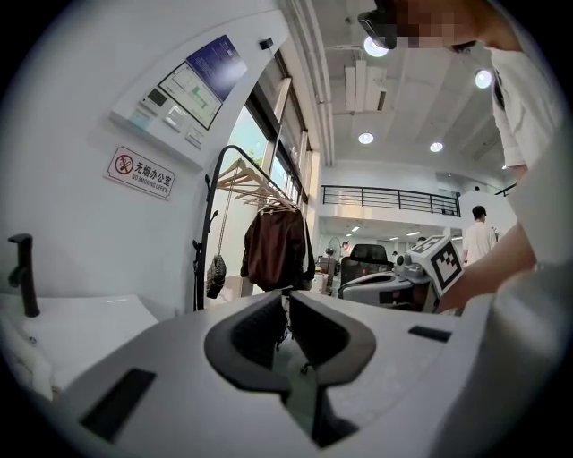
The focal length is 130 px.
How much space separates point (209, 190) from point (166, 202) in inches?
7.39

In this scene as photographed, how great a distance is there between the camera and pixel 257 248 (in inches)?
46.52

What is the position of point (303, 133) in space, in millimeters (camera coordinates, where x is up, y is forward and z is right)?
(2860, 3696, 566)

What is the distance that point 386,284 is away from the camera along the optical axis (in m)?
0.161

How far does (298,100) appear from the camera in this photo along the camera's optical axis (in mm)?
2795

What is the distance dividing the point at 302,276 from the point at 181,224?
0.881 m

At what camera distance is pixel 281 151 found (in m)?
2.043

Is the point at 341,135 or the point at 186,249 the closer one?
the point at 186,249

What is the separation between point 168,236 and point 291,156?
8.008 feet

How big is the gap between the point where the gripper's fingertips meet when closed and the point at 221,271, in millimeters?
571

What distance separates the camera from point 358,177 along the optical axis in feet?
16.610

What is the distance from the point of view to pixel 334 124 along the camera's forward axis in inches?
160.61

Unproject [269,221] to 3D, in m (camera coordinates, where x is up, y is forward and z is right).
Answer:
(0.035, 1.202, -0.135)

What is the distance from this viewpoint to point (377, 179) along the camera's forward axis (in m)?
4.783

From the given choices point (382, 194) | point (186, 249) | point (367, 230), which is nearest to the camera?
point (186, 249)

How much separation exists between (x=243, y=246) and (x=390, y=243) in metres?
6.209

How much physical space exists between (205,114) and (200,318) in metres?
0.764

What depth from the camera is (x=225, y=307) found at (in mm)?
75

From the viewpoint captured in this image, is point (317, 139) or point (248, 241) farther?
point (317, 139)

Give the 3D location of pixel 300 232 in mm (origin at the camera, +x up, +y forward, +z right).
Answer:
(-54, 1038, 121)

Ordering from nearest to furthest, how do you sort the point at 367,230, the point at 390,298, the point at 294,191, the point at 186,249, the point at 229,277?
the point at 390,298, the point at 186,249, the point at 229,277, the point at 294,191, the point at 367,230

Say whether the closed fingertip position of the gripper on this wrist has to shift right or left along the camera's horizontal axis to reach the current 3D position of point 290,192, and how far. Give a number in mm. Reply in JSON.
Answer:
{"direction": "right", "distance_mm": 109}

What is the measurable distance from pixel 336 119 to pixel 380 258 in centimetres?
500.7

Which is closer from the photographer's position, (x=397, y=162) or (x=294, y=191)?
(x=294, y=191)

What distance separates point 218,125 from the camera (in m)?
0.549

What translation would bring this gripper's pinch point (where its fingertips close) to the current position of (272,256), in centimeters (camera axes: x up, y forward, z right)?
(-20.5, 98.5, -11.0)

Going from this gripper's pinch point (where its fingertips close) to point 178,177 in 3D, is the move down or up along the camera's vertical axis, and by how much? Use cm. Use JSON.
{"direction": "up", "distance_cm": 25.3}
